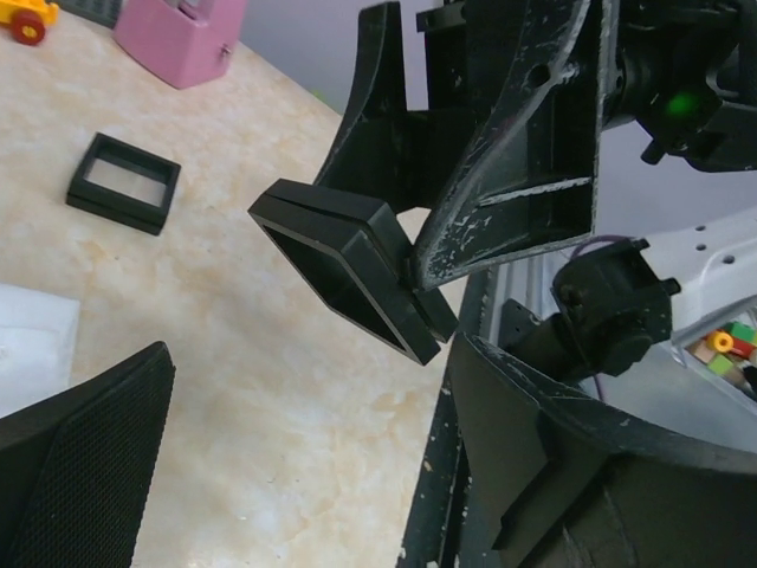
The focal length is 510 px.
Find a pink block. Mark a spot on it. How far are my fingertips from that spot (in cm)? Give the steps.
Where the fingertips would meet: at (317, 350), depth ~ 14.9 cm
Pink block: at (181, 40), depth ~ 50.2 cm
Forward = object depth - fingertip depth = 50.2 - 14.9 = 35.3 cm
Right of the fingertips ~ -13.4 cm
Down from the fingertips ~ -26.0 cm
Total distance = sqrt(forward**2 + right**2 + down**2) = sqrt(35.3**2 + (-13.4)**2 + (-26.0)**2) = 45.8 cm
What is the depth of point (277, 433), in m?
0.329
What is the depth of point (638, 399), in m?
0.581
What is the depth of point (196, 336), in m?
0.346
